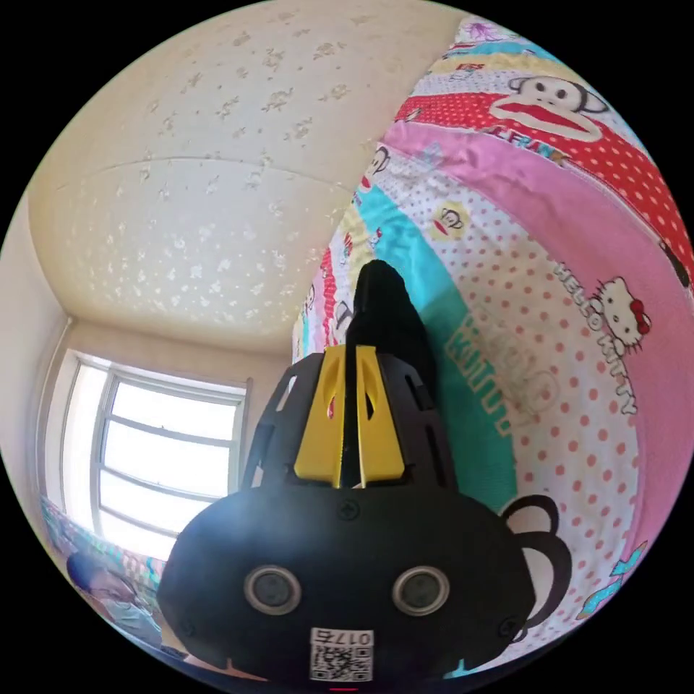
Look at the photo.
camera to point (452, 207) longer than camera to point (243, 428)?

no

What's the distance from my viewpoint to point (308, 433)?

Around 71 mm.

Given point (439, 370) and point (284, 212), return the one farther from the camera.

It's point (284, 212).

Estimate how far from the lens point (175, 403) is.

Maybe 1215 mm.

How far is point (518, 251) from me, looking through this camera?

139 mm, roughly.

How far do you reckon point (452, 207) is from point (284, 212)?

About 621 mm.

